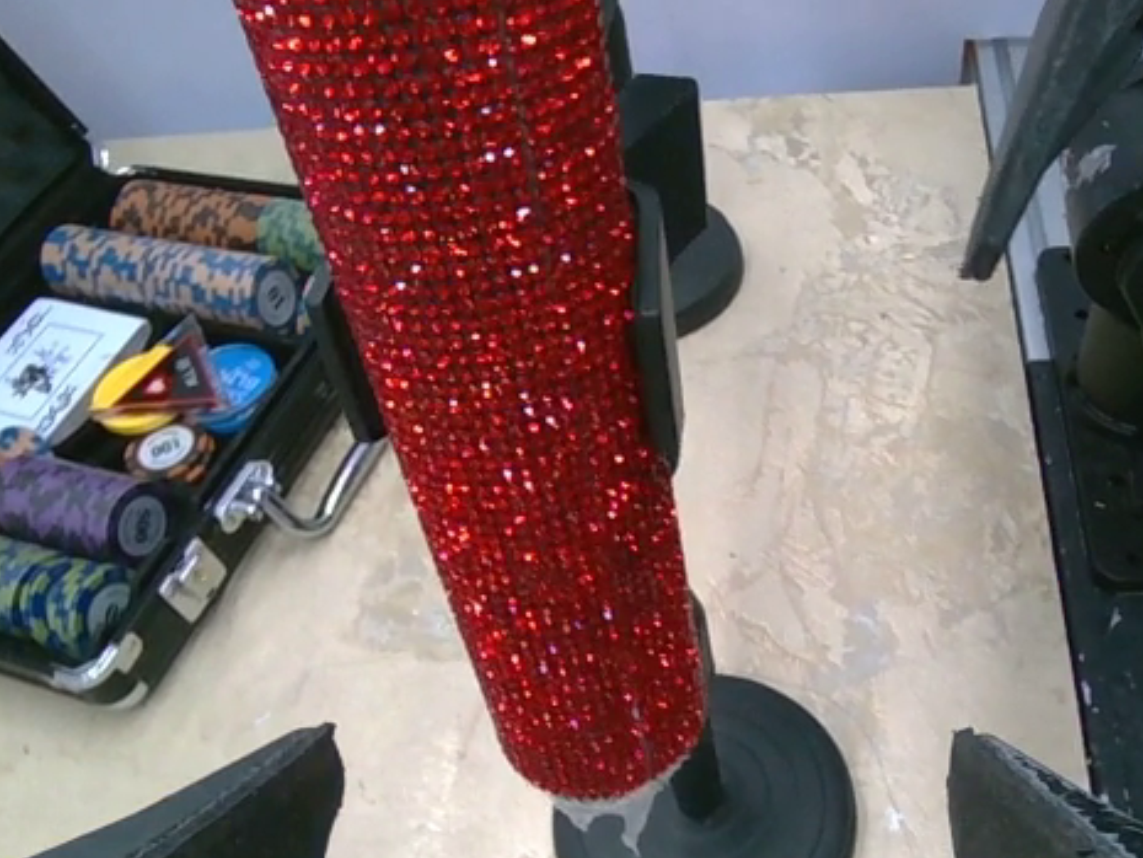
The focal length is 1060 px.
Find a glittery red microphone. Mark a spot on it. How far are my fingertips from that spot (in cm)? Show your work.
Where the fingertips would meet: at (642, 763), depth ~ 14.8 cm
Glittery red microphone: at (441, 87), depth ~ 10.7 cm
Ahead = object depth - fingertip depth = 10.7 - 14.8 = -4.1 cm
Right of the fingertips ~ -1.8 cm
Down from the fingertips ~ -7.6 cm
Total distance = sqrt(ahead**2 + right**2 + down**2) = sqrt((-4.1)**2 + (-1.8)**2 + (-7.6)**2) = 8.8 cm
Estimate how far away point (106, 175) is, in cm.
59.2
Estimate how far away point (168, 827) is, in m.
0.107
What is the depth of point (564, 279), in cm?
12.2
